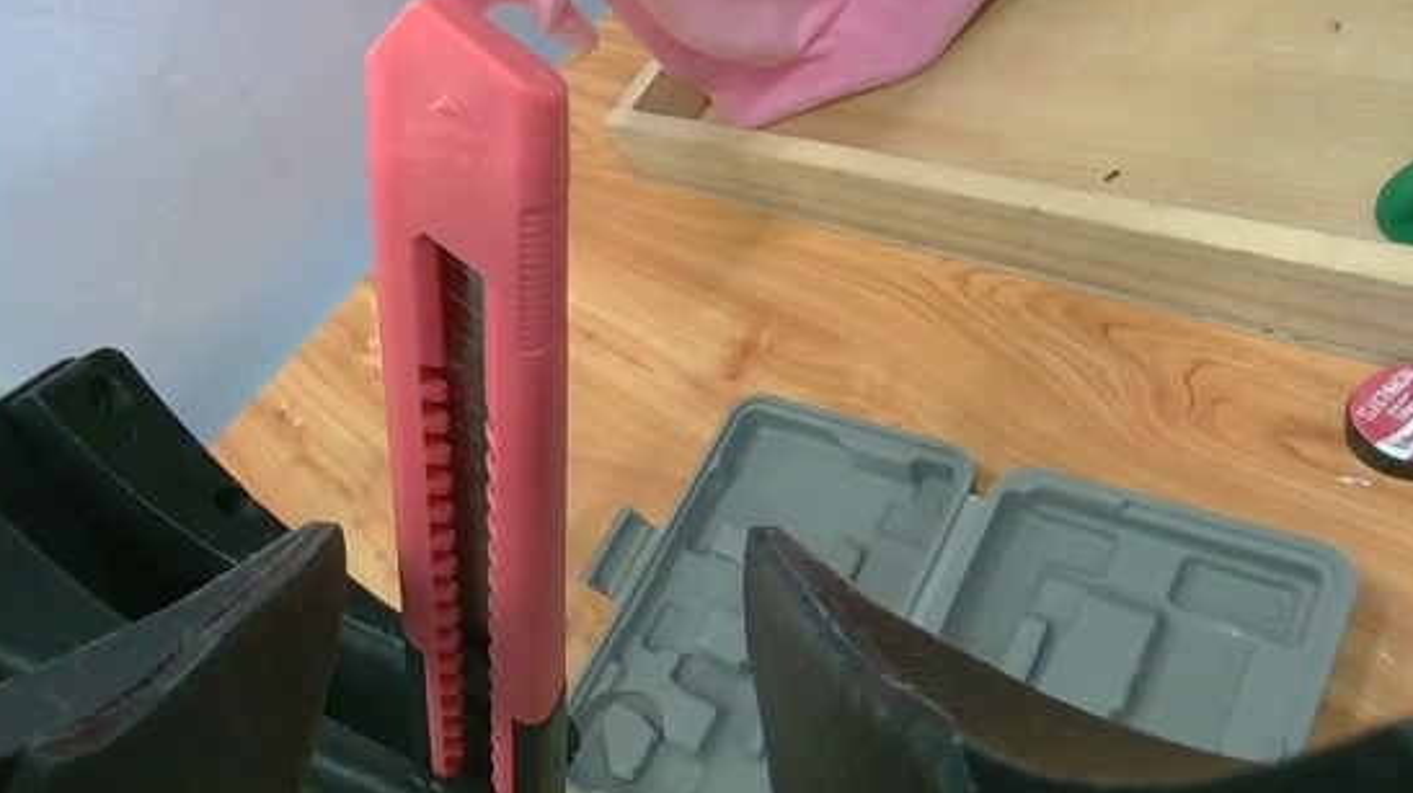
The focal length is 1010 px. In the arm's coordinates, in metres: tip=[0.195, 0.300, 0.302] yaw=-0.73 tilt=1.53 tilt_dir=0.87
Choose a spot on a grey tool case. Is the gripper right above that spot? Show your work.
Grey tool case: pixel (1179, 621)
Where the gripper would land: (540, 551)
Error right in the picture ≈ 0.105 m
Error up in the picture ≈ 0.085 m (as if seen from straight overhead; perspective puts the point's pixel below the landing spot)
Picture right, in the arm's axes = (cos(yaw), sin(yaw)) = (cos(-0.73), sin(-0.73)) = (0.745, -0.667)
Picture up, in the arm's axes = (-sin(yaw), cos(yaw)) = (0.667, 0.745)
Move = error right * picture right + error up * picture up = 0.105 * (0.745, -0.667) + 0.085 * (0.667, 0.745) = (0.135, -0.007) m
Goal = tip + move = (0.195, 0.300) + (0.135, -0.007) = (0.330, 0.293) m
Length of the move = sqrt(0.135^2 + (-0.007)^2) = 0.135 m
Lined up (within 0.02 m)? 0.135 >= 0.02, so no
